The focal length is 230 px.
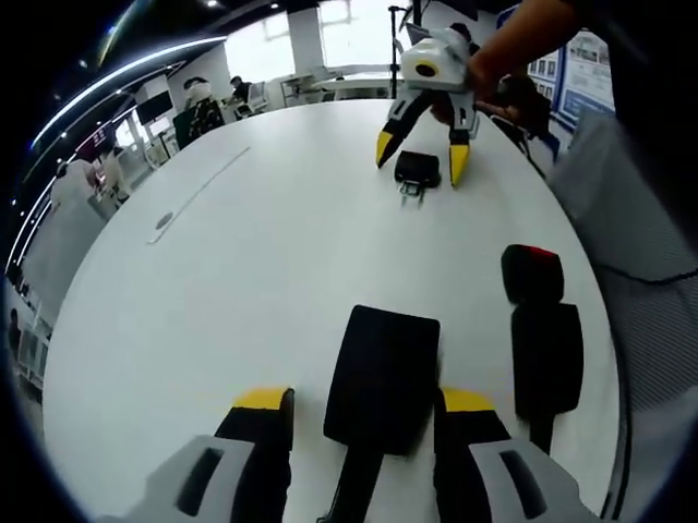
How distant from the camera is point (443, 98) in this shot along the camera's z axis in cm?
21.9

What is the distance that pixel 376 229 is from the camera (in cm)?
20.2

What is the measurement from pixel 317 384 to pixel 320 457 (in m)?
0.046

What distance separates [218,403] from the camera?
11.9 cm

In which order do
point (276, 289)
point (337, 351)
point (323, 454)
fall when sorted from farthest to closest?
point (276, 289) → point (337, 351) → point (323, 454)

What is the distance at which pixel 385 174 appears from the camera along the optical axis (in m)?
0.260

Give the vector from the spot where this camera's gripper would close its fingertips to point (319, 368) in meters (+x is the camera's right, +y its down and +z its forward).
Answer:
(-0.028, -0.002, 0.018)

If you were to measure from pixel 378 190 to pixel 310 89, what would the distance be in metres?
5.033

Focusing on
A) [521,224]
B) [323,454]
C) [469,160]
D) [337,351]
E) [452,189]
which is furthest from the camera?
[469,160]

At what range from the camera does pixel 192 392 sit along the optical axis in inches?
4.80

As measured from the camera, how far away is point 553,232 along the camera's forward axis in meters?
0.191

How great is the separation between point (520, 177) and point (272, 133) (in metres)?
0.523

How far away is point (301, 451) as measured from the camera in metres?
0.102

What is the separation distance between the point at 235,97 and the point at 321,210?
4.385m

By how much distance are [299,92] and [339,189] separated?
16.624 ft

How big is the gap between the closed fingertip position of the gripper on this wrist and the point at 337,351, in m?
0.032

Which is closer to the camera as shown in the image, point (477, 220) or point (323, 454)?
point (323, 454)

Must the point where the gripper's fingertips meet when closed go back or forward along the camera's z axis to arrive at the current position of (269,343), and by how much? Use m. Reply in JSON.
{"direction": "forward", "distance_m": 0.030}

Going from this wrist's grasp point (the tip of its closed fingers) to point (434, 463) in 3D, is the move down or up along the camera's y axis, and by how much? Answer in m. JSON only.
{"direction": "down", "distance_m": 0.045}

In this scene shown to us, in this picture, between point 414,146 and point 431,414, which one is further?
point 414,146

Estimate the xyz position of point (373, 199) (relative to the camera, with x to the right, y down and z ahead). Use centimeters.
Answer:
(1.5, -8.1, 23.0)

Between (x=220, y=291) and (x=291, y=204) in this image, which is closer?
(x=220, y=291)

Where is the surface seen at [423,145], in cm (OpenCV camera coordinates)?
(10.5, -21.4, 31.8)

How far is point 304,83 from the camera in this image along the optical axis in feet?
10.547

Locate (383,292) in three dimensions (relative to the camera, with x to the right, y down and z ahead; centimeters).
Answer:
(1.7, 1.1, 16.3)

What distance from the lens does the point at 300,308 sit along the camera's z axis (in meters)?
0.160

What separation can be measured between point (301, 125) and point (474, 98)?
401 mm
